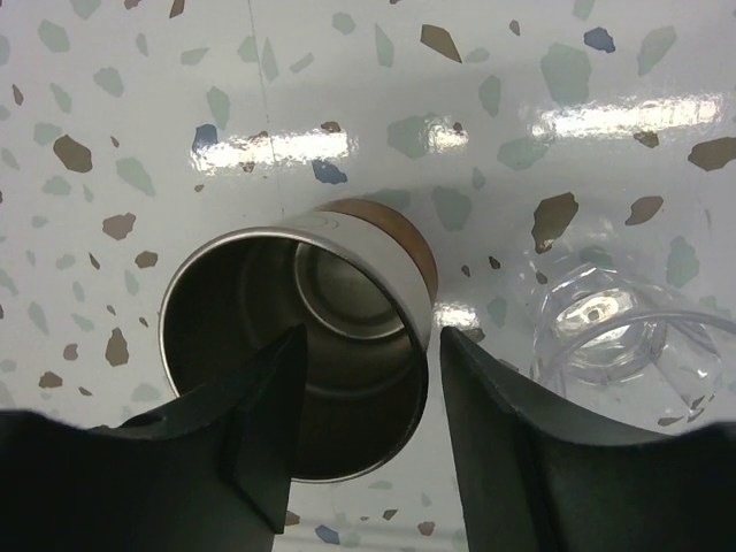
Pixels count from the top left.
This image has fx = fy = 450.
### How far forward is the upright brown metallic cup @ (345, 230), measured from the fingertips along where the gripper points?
0.009 metres.

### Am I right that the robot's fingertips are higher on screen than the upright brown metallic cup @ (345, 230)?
No.

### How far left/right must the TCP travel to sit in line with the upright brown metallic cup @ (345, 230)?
Left 0.007 metres.

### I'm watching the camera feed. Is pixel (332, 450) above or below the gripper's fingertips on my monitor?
Below.

